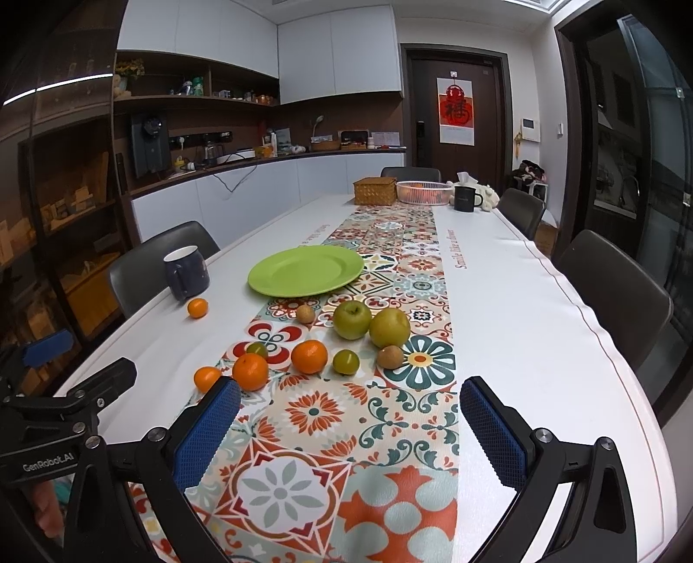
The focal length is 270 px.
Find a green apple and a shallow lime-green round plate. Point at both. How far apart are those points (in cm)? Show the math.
Green apple: pixel (352, 317), depth ≈ 31.5 cm
Shallow lime-green round plate: pixel (304, 270), depth ≈ 51.7 cm
Gap in the image plane ≈ 12.0 cm
Depth gap = 51.7 - 31.5 = 20.2 cm
Distance = √(gap in the image plane² + depth gap²) = √(12.0² + 20.2²) = 23.5 cm
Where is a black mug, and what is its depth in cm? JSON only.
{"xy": [186, 268], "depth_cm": 43.5}
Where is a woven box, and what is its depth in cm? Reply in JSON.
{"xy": [369, 190], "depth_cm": 101.9}
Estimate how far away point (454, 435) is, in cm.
20.9
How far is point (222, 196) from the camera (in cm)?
125.8
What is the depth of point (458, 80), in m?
1.683
